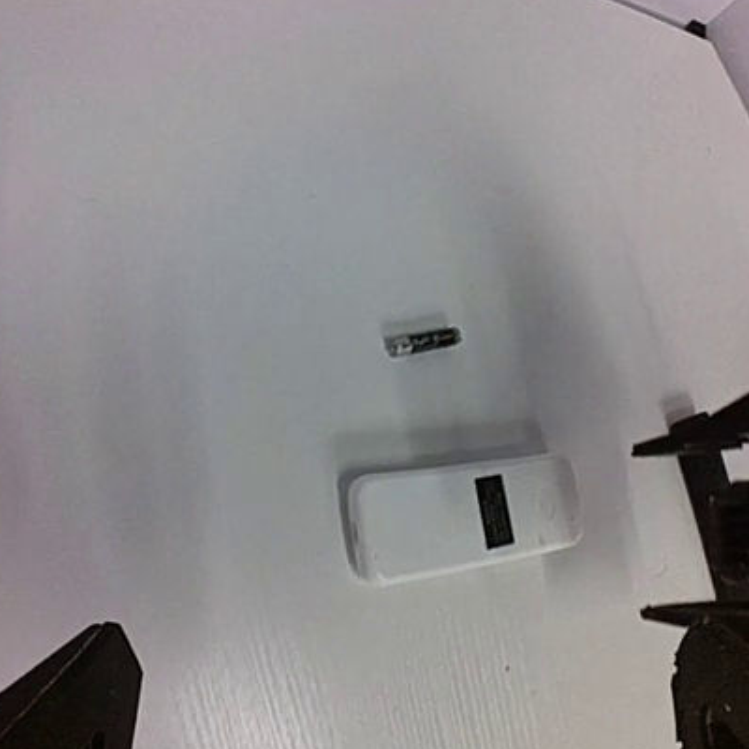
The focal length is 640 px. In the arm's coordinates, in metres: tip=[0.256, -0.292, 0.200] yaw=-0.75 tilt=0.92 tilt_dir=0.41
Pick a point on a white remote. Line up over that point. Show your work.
White remote: at (465, 517)
Where the gripper would land: (195, 608)
Gap right in the picture ~ 0.126 m
Gap up in the picture ~ 0.049 m
Picture right, in the arm's axes = (cos(yaw), sin(yaw)) = (cos(-0.75), sin(-0.75)) = (0.732, -0.682)
Picture up, in the arm's axes = (-sin(yaw), cos(yaw)) = (0.682, 0.732)
Move = gap right * picture right + gap up * picture up = 0.126 * (0.732, -0.682) + 0.049 * (0.682, 0.732) = (0.126, -0.050) m
New position = tip + move = (0.256, -0.292) + (0.126, -0.050) = (0.382, -0.342) m
Distance to move = sqrt(0.126**2 + (-0.050)**2) = 0.136 m
Lined up before moving (within 0.02 m)? 0.136 >= 0.02, so no
